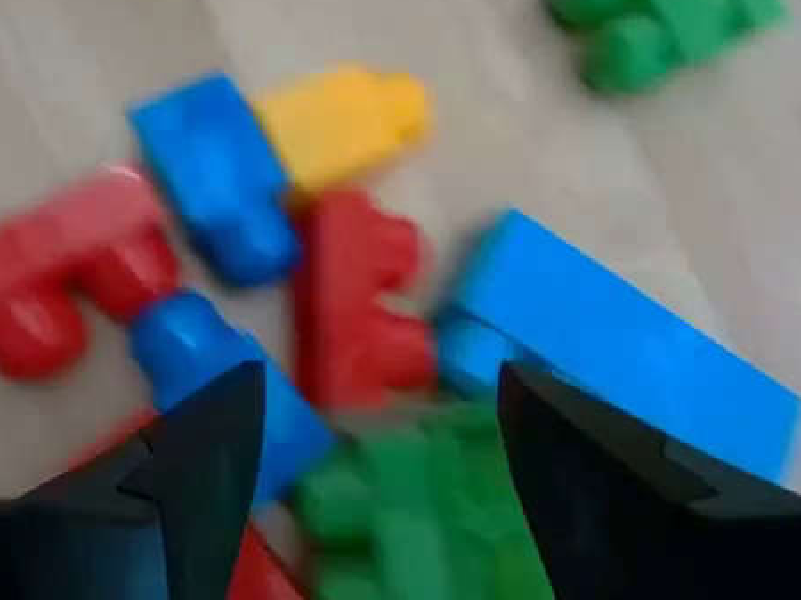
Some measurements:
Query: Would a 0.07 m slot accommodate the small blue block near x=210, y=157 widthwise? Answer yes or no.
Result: Yes
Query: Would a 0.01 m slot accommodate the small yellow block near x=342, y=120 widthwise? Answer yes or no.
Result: No
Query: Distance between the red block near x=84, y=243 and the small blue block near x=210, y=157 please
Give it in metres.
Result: About 0.042 m
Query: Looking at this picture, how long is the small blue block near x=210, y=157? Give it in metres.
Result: About 0.061 m
